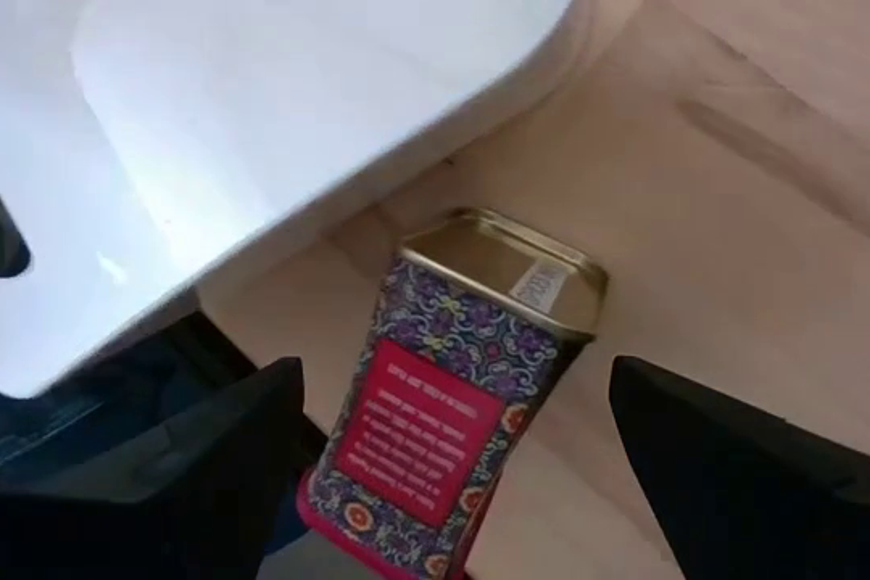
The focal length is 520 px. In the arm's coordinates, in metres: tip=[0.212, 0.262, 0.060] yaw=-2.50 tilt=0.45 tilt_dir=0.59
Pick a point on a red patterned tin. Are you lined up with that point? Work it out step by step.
Red patterned tin: pixel (451, 405)
Going straight down, the gripper lands at: (468, 380)
Gap right in the picture ≈ -0.003 m
Gap up in the picture ≈ -0.004 m
Picture right, in the arm's axes = (cos(yaw), sin(yaw)) = (cos(-2.50), sin(-2.50)) = (-0.801, -0.598)
Picture up, in the arm's axes = (-sin(yaw), cos(yaw)) = (0.598, -0.801)
Move = gap right × picture right + gap up × picture up = -0.003 × (-0.801, -0.598) + (-0.004) × (0.598, -0.801) = (0.000, 0.005) m
Goal = tip + move = (0.212, 0.262) + (0.000, 0.005) = (0.212, 0.267) m
Distance to move = √(0.000² + 0.005²) = 0.005 m
Lined up (within 0.02 m)? 0.005 < 0.02, so yes
